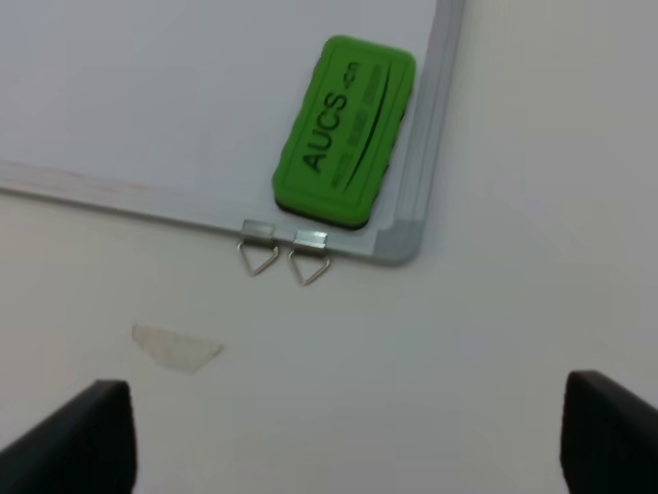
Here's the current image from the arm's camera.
Operator: Say the depth of the eraser at pixel [346, 133]. Round it.
Robot: It's 14 inches away.
Operator: At what distance from the camera does the point at [264, 113] appear? Round it.
Robot: It's 16 inches away.
Operator: Work out which of the point at [268, 33] and the point at [303, 380] is closer to the camera.
Robot: Going with the point at [303, 380].
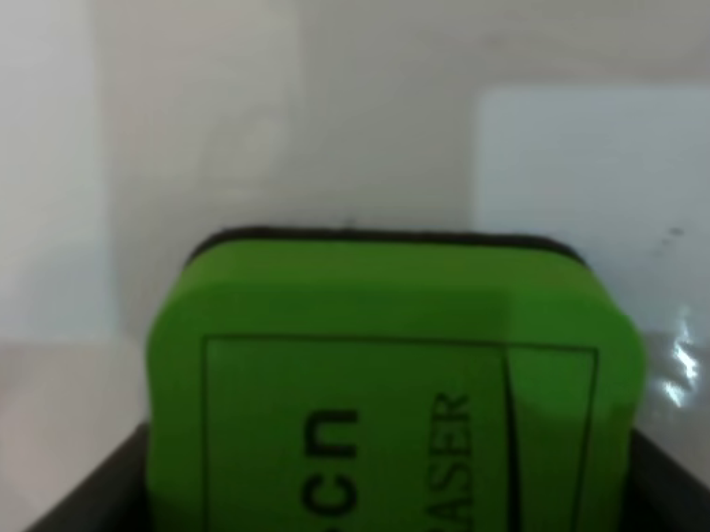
Operator: Say the depth of the eraser at pixel [391, 386]. Round it.
Robot: It's 4 inches away.
Operator: At what distance from the camera does the point at [145, 272] appear? Round it.
Robot: It's 5 inches away.
